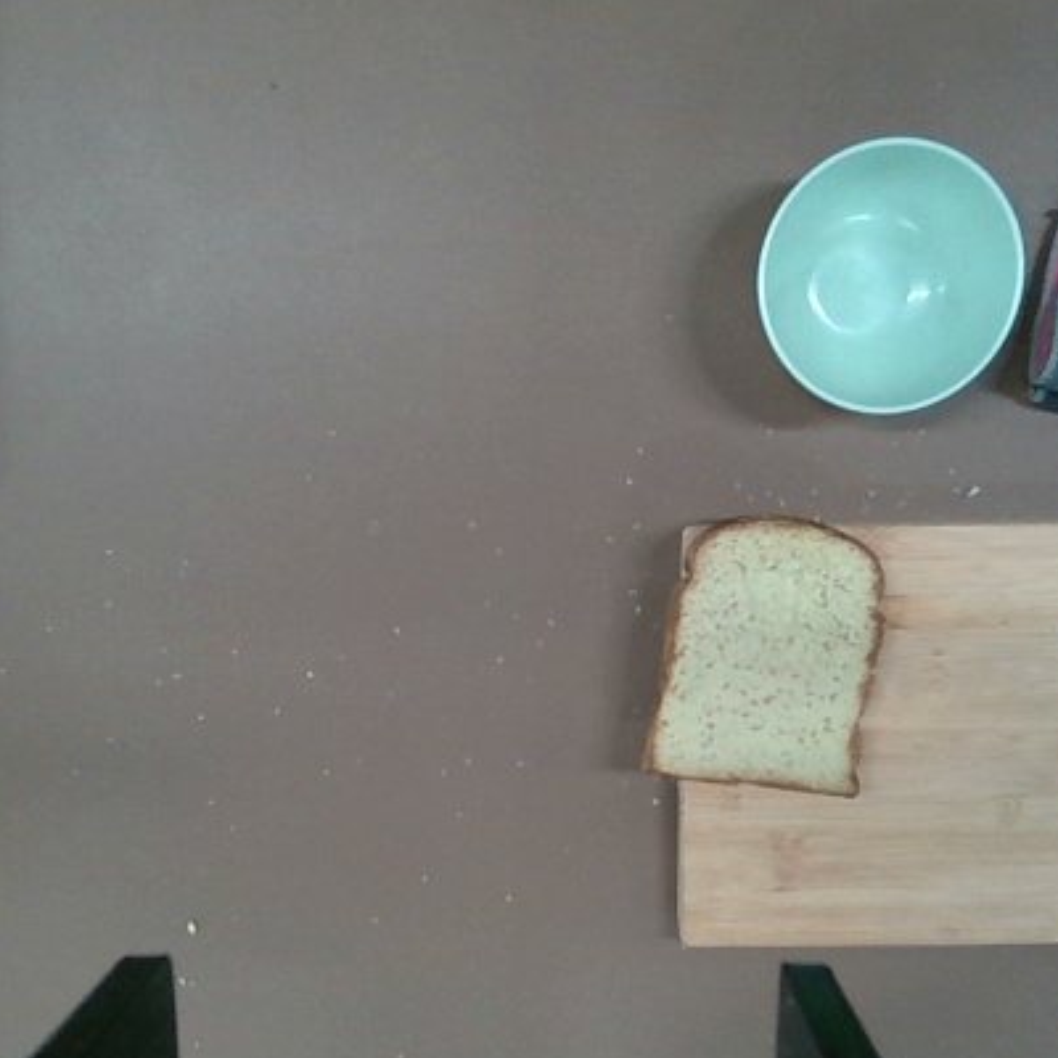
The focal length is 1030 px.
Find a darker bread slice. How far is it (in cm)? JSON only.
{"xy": [773, 636], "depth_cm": 51.9}
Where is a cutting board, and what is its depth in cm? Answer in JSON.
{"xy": [974, 837], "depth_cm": 56.1}
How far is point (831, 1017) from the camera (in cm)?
13.0
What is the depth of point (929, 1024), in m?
0.597
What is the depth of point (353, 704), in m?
0.566
